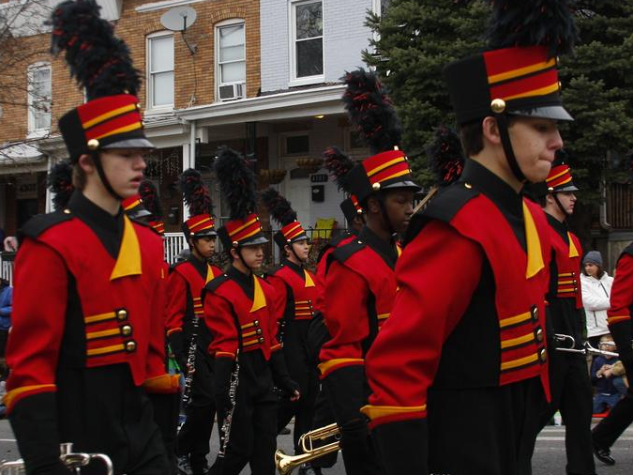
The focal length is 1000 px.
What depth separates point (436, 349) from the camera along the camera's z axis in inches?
128

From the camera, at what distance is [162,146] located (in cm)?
2571

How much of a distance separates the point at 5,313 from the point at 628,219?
12635 millimetres

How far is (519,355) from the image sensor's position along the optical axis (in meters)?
3.38

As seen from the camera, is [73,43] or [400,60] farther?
[400,60]

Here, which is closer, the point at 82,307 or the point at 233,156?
the point at 82,307

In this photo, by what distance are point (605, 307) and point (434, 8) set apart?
6.67 meters

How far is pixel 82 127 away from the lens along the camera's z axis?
4.39 meters

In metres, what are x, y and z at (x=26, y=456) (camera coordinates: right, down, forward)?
(-1.13, 0.85, 3.86)

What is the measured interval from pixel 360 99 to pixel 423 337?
11.1 ft

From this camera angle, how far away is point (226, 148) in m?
9.43

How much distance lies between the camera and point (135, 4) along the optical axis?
2636cm

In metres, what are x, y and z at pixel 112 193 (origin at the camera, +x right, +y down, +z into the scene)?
(-0.91, -0.19, 4.38)

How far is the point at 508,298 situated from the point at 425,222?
1.23ft

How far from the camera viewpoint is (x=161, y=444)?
4.34 meters

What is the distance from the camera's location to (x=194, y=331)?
38.6 ft

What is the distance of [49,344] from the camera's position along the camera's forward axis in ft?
13.3

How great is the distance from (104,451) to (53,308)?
63cm

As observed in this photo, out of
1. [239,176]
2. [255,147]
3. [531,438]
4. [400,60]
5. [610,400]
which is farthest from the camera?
[255,147]

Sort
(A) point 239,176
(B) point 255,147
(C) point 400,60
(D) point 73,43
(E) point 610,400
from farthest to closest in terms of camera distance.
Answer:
(B) point 255,147
(C) point 400,60
(E) point 610,400
(A) point 239,176
(D) point 73,43

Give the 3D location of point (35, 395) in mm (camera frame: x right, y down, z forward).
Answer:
(-1116, 627, 3933)

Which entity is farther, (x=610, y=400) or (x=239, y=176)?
(x=610, y=400)

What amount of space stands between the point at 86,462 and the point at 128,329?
57 cm
